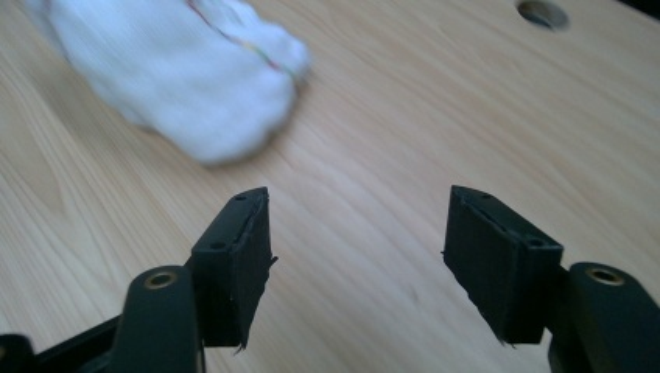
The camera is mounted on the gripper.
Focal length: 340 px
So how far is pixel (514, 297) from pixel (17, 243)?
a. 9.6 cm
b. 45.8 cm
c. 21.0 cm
c

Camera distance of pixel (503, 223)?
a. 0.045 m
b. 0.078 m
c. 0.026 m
b

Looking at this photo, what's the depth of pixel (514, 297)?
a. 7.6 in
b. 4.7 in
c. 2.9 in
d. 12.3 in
c

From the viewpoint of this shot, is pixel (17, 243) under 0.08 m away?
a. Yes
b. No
b

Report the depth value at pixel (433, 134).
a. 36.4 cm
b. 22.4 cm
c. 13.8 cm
b

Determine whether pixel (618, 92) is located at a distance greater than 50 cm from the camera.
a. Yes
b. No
b

